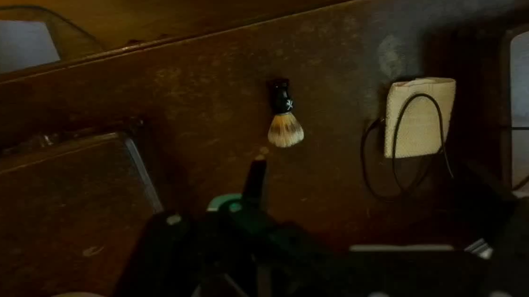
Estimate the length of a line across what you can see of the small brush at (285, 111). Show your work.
Actual size ≈ 10.8 cm
Opposite edges: (285, 79), (285, 147)
Apparent size = 147 − 79 = 68 px
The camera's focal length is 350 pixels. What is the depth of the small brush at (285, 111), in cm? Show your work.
Distance = focal length × actual size ÷ apparent size = 350 × 10.8 ÷ 68 = 55.6 cm
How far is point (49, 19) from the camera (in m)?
0.913
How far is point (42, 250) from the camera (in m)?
0.426
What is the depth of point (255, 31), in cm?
52.5
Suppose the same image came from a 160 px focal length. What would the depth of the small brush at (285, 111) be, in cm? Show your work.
Distance = focal length × actual size ÷ apparent size = 160 × 10.8 ÷ 68 = 25.4 cm
